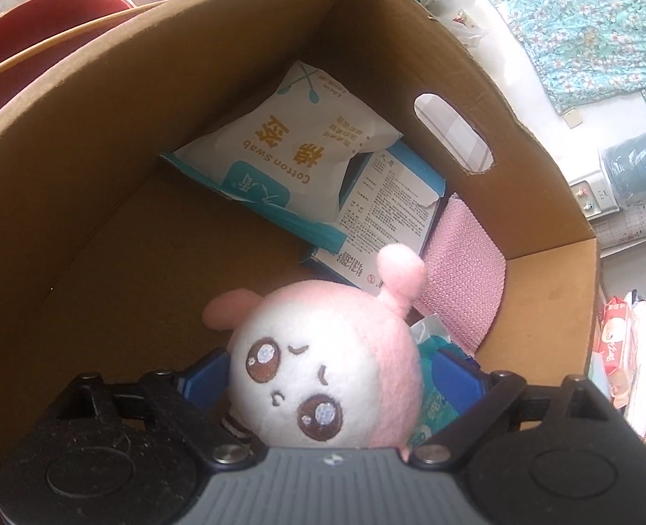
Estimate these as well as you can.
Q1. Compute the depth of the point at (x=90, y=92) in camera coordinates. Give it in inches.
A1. 3.3 inches

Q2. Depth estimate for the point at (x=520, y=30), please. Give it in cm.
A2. 114.5 centimeters

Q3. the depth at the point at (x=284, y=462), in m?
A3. 0.056 meters

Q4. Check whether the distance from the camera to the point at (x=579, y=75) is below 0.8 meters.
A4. no

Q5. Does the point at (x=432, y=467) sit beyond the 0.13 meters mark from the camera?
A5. no

